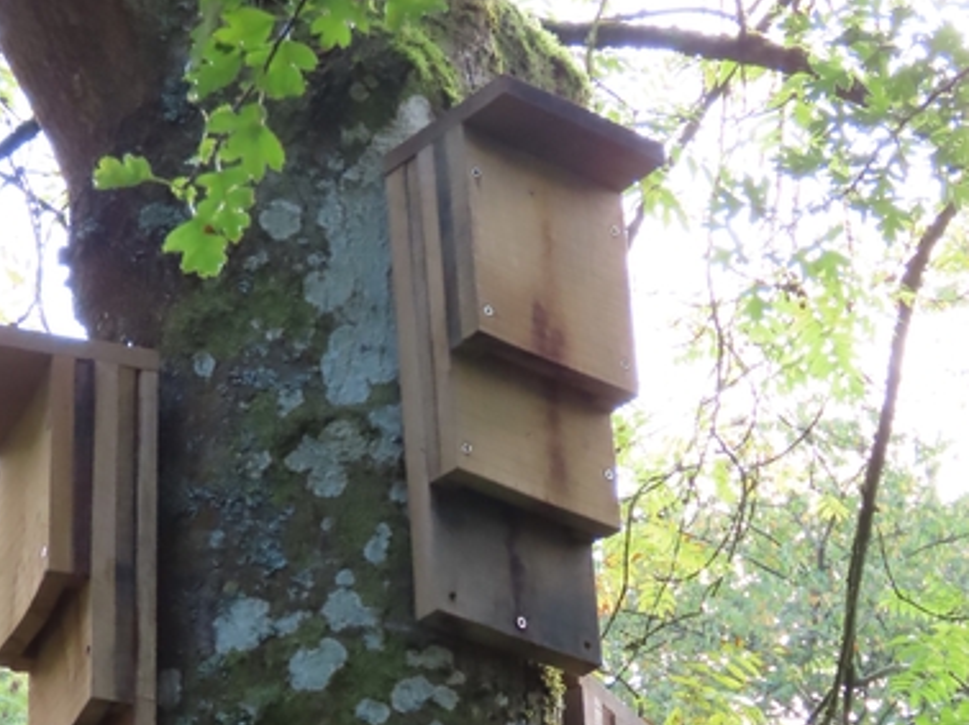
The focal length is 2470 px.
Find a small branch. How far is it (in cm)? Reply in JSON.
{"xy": [872, 475], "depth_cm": 308.2}
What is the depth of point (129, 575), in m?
1.674
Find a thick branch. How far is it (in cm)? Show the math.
Position in the image: (695, 47)
Edge pixels: (547, 21), (860, 80)
Size in the image = sqrt((860 - 547)^2 + (80 - 21)^2) = 319 px
Actual size ≈ 38.6 cm
Depth = focal length * actual size / size in the image = 2470 * 38.6 / 319 = 298.9 cm
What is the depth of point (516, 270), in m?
1.738
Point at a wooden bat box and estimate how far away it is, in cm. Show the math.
Position in the image: (516, 359)
Edge pixels: (511, 646), (516, 83)
Size in the image = sqrt((516 - 511)^2 + (646 - 83)^2) = 563 px
Actual size ≈ 39.4 cm
Depth = focal length * actual size / size in the image = 2470 * 39.4 / 563 = 172.9 cm
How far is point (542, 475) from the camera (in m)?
1.693
